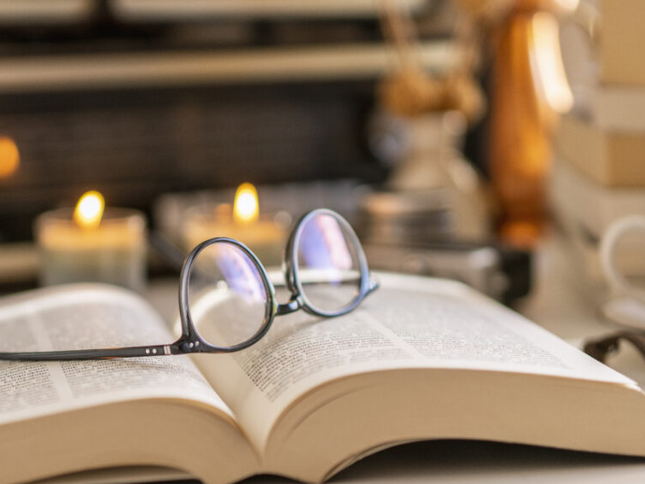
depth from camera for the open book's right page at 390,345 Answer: 473 mm.
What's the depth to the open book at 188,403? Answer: 445 mm.
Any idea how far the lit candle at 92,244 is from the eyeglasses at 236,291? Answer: 149 mm.
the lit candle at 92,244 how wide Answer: 48 mm.
